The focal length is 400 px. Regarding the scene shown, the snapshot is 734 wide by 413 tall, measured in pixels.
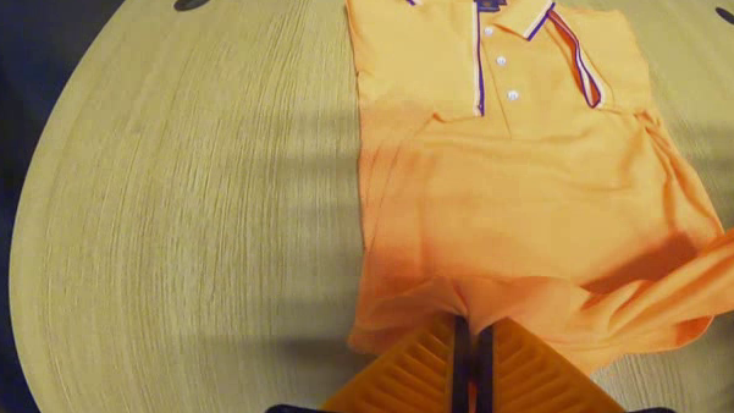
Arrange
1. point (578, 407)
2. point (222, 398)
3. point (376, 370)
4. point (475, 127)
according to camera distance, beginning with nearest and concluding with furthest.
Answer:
point (578, 407), point (376, 370), point (222, 398), point (475, 127)

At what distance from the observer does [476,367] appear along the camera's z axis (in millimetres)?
113

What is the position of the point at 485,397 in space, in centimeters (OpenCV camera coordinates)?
(2.8, 6.1, 9.3)

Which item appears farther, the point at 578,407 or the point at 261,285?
the point at 261,285

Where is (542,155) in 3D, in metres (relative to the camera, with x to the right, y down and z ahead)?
(0.134, -0.043, 0.275)

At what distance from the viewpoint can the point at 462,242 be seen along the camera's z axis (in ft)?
0.820

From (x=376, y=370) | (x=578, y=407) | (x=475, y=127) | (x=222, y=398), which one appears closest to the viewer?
(x=578, y=407)

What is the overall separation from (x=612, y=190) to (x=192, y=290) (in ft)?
1.049

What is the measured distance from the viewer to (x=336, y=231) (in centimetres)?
26.3

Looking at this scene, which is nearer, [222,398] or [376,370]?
[376,370]

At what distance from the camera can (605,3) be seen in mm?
371

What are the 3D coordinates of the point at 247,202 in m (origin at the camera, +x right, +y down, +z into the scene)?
(-0.088, -0.002, 0.277)

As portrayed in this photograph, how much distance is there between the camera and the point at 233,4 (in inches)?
15.95

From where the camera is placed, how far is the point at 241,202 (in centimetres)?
27.8

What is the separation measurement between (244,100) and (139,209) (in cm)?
14.0

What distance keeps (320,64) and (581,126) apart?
0.244 metres

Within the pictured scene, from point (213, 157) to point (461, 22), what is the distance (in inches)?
10.82

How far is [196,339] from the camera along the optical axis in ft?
0.768

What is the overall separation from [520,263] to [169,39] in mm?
451

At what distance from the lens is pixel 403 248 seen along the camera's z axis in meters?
0.252

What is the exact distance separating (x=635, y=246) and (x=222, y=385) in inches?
12.05

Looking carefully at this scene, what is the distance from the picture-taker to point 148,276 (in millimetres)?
255
